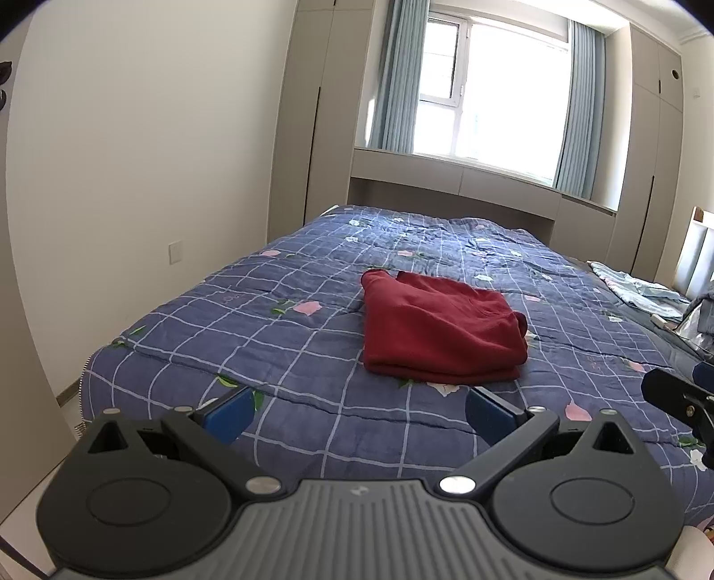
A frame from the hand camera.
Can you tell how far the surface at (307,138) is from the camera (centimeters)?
196.3 centimeters.
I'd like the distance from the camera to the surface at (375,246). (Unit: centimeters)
94.0 centimeters.
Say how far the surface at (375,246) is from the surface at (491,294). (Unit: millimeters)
471 millimeters.
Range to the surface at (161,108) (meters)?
0.974 meters.
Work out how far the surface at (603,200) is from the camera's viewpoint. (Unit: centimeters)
190.9 centimeters.
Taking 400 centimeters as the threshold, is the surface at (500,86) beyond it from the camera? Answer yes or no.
No.
